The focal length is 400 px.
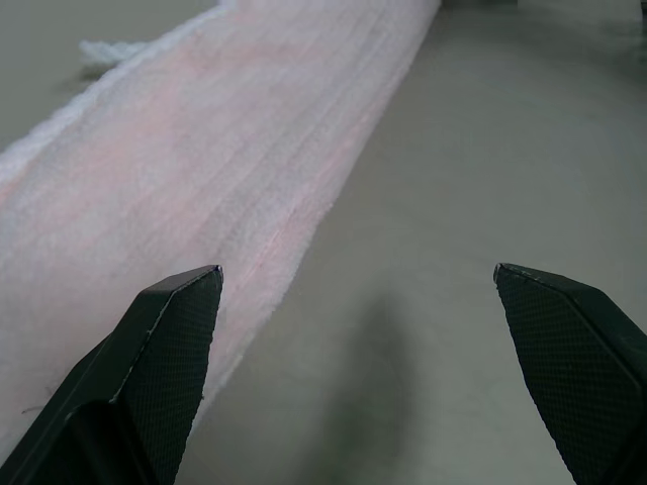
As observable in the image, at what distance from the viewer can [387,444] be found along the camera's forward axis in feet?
0.373

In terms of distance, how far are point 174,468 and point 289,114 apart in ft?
0.495

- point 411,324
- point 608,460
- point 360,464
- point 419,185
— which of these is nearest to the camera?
point 608,460

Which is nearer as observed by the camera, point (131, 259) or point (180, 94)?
point (131, 259)

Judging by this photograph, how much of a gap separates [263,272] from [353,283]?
3.2 centimetres

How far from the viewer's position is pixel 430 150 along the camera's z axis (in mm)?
188

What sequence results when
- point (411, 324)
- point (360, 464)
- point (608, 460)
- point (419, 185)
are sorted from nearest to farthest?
point (608, 460) < point (360, 464) < point (411, 324) < point (419, 185)

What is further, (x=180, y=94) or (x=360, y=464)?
(x=180, y=94)

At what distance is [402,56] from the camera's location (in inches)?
9.19

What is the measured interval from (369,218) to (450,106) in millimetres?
93

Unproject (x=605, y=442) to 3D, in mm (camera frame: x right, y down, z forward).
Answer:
(45, 31, 63)

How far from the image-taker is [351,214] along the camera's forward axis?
161mm

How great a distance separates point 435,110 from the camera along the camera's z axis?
207 millimetres

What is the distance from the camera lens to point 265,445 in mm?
109

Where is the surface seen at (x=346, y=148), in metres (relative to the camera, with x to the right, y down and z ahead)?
(0.010, -0.044, 0.181)

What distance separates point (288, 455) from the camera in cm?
10.9

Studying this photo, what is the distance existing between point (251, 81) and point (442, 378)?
159mm

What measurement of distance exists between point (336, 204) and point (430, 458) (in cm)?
9.6

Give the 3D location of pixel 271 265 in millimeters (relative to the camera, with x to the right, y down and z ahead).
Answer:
(-18, 7, 138)

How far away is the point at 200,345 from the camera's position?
0.087 metres

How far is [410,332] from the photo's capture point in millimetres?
134

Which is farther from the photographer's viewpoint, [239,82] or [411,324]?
[239,82]

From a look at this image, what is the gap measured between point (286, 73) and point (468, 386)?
167 millimetres
